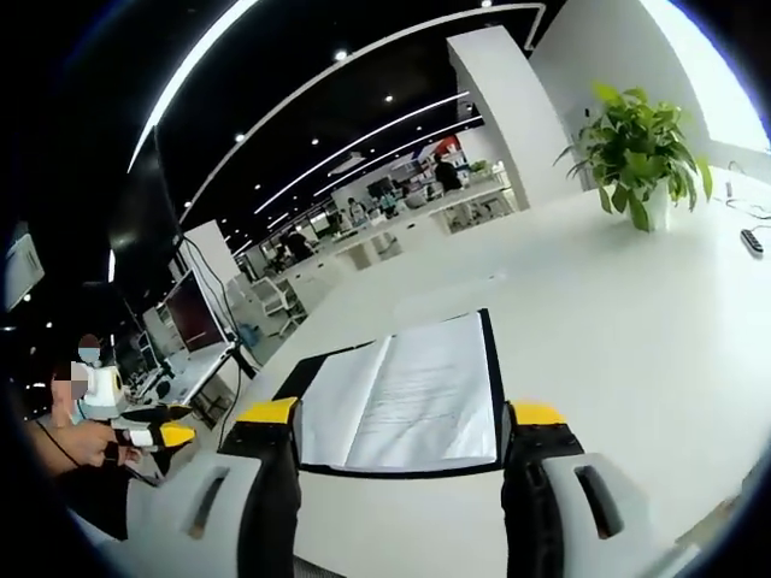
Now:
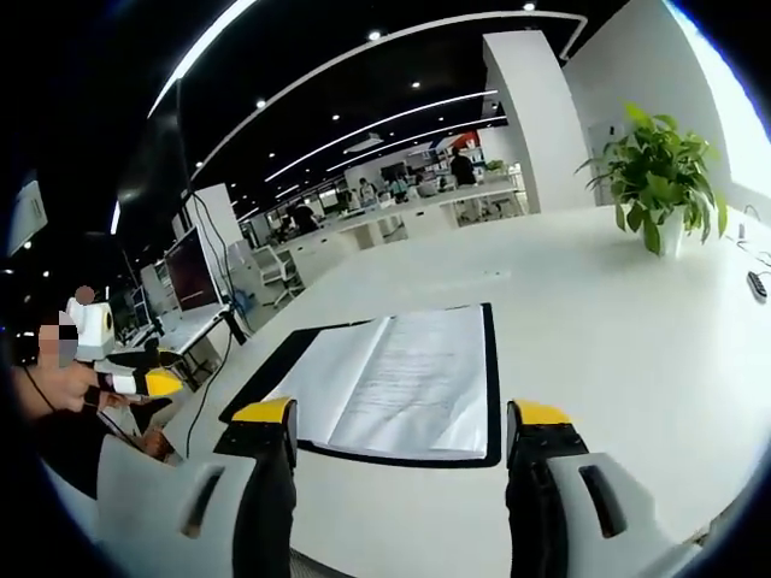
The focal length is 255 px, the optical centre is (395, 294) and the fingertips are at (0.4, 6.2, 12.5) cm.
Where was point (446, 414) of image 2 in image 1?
[454, 424]
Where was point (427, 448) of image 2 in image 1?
[438, 459]
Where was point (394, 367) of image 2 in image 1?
[400, 385]
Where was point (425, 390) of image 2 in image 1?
[433, 403]
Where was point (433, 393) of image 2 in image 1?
[440, 405]
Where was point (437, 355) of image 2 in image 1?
[441, 368]
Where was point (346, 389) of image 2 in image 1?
[356, 411]
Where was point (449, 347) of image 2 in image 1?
[452, 358]
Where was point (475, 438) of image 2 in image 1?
[483, 444]
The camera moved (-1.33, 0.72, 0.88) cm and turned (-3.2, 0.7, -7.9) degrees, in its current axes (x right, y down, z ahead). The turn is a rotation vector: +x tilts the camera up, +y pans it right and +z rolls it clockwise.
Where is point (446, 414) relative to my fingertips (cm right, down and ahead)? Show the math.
Same point in image 1: (454, 424)
Lens distortion: large, but it has little effect on this depth
With the camera's turn undone = (454, 424) rotated by (3.2, -0.7, 7.9) degrees = (432, 413)
Shift in x = 432 - 446 = -14 px
Pixels from centre = 432 - 395 = 37 px
Depth = (focal length × move right - pixels from centre × move ahead) / shift = (255 × (-1.33) - 37 × 0.88) / (-14) = (-339.15 - 32.56) / (-14) = -371.71 / (-14) = 26.6 cm
Right of the camera ≈ 5.8 cm
Down from the camera ≈ 13.9 cm
From the fingertips = (right, down, depth) - fingertips = (5.8, 13.9, 26.6) - (0.4, 6.2, 12.5) = (5.4, 7.7, 14.1) cm
Is that point where the fingertips would close? no
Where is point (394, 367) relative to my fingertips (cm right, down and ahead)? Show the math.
Same point in image 1: (400, 385)
Lens distortion: small
With the camera's turn undone = (400, 385) rotated by (3.2, -0.7, 7.9) degrees = (385, 369)
Shift in x = 385 - 394 = -9 px, too small to triangulate
Estimated depth ≈ 36.6 cm
Right of the camera ≈ -0.2 cm
Down from the camera ≈ 10.9 cm
From the fingertips = (right, down, depth) - fingertips = (-0.2, 10.9, 36.6) - (0.4, 6.2, 12.5) = (-0.6, 4.7, 24.1) cm
Is that point where the fingertips would close? no
